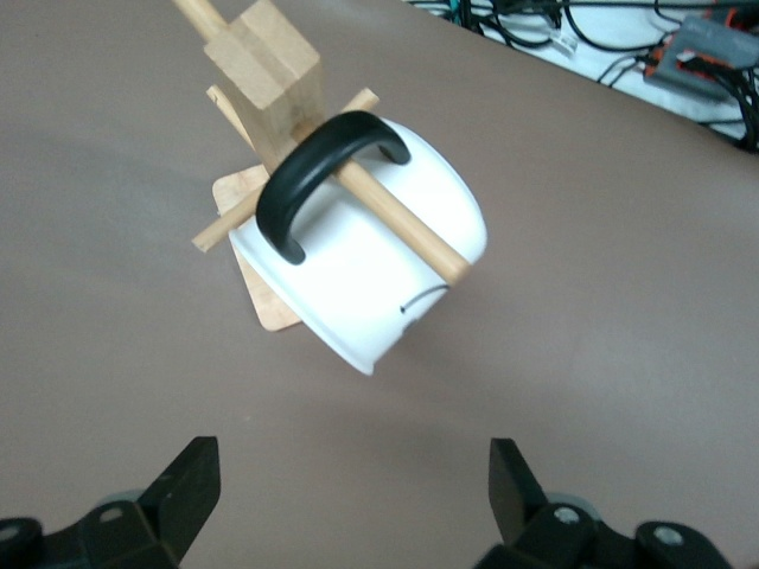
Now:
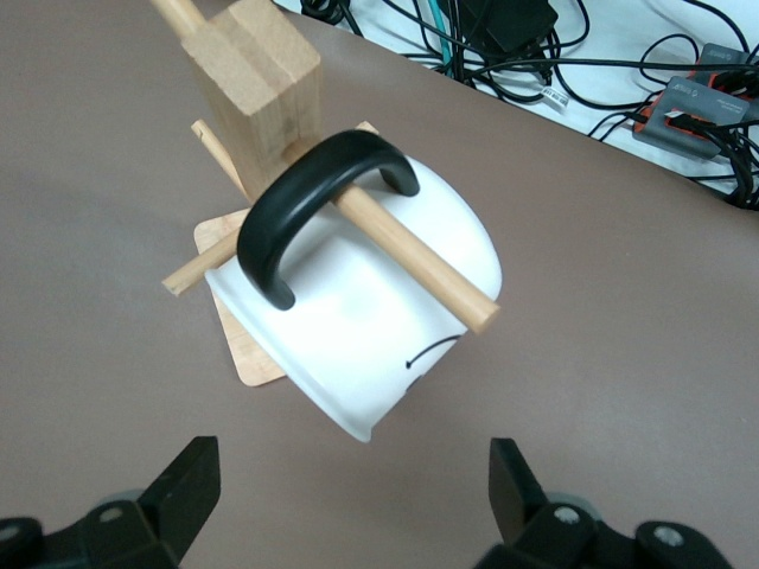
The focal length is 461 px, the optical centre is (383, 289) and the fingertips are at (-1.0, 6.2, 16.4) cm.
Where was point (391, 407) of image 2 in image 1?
[391, 345]
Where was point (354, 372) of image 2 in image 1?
[355, 316]
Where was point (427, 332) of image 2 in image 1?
[419, 282]
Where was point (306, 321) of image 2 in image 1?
[316, 274]
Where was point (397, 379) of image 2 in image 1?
[394, 322]
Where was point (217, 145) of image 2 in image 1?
[232, 112]
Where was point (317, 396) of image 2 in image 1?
[324, 336]
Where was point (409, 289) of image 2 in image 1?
[400, 247]
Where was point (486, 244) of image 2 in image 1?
[471, 205]
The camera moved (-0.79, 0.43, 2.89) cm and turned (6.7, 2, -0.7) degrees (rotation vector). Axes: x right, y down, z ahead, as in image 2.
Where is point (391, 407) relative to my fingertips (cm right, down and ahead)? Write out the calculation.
Match in image 1: (391, 345)
Lens distortion: small, but the parallax is too slight for a reliable depth
Estimated depth ≈ 18.3 cm
Right of the camera = (x - centre x) * depth / focal length = (391 - 383) * 18.3 / 461 = 0.3 cm
Down from the camera = (y - centre y) * depth / focal length = (407 - 289) * 18.3 / 461 = 4.7 cm
From the fingertips = (right, down, depth) - fingertips = (0.3, 4.7, 18.3) - (-1.0, 6.2, 16.4) = (1.3, -1.5, 1.9) cm
Between the fingers? no
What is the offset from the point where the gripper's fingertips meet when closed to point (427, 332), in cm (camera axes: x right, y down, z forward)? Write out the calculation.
Match in image 1: (419, 282)
Lens distortion: small
Corrected for the turn = (419, 282) rotated by (-6.7, -2, 0.7) degrees = (403, 336)
Disparity in x = 403 - 427 = -24 px
Pixels from centre = 403 - 383 = 20 px
Depth = (focal length * move right - pixels from centre * move ahead) / disparity = (461 * (-0.79) - 20 * 2.89) / (-24) = (-364.19 - 57.8) / (-24) = -421.99 / (-24) = 17.6 cm
Right of the camera = (x - centre x) * depth / focal length = (427 - 383) * 17.6 / 461 = 1.7 cm
Down from the camera = (y - centre y) * depth / focal length = (332 - 289) * 17.6 / 461 = 1.6 cm
From the fingertips = (right, down, depth) - fingertips = (1.7, 1.6, 17.6) - (-1.0, 6.2, 16.4) = (2.7, -4.6, 1.2) cm
Between the fingers? no
